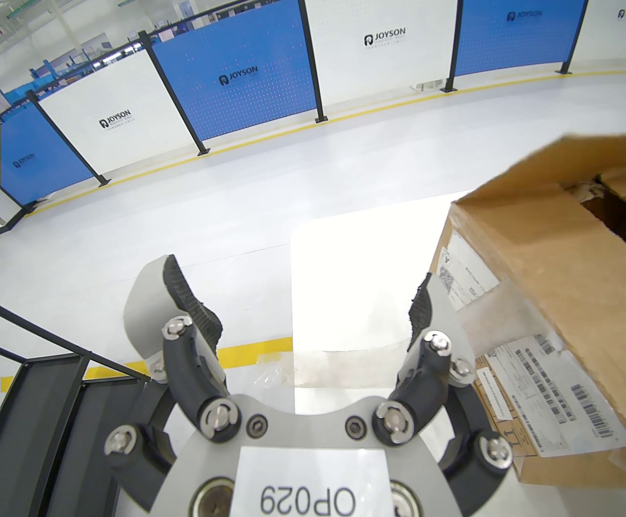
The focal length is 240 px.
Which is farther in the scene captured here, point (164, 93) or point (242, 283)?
point (164, 93)

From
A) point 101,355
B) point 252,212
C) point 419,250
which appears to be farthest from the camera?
point 252,212

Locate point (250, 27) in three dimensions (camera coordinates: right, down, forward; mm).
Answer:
(-467, -2054, 1913)

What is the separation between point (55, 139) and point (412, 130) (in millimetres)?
3655

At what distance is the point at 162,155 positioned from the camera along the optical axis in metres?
2.606

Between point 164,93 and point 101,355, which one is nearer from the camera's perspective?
point 101,355

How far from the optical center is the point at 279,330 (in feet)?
3.612

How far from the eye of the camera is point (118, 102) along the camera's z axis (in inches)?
85.97

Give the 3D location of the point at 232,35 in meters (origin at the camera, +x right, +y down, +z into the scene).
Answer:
(-0.632, -2.002, 1.942)

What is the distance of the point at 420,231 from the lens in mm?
427

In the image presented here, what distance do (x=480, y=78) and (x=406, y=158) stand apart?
180.8 centimetres

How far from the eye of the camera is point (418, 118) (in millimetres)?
2105

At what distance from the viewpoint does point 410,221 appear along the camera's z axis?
448 mm

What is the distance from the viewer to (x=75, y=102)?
2121mm

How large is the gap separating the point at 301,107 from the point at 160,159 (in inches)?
67.01

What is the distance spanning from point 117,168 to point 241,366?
2.939m

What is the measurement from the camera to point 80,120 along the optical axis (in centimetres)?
224.0

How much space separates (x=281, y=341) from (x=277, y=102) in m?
2.390

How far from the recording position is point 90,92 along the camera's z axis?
2081mm

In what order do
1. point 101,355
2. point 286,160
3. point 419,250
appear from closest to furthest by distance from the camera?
point 419,250 → point 101,355 → point 286,160

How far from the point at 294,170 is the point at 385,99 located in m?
1.472

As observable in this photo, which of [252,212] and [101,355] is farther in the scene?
[252,212]

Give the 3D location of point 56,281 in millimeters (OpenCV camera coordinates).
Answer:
(-1902, 139, 1682)
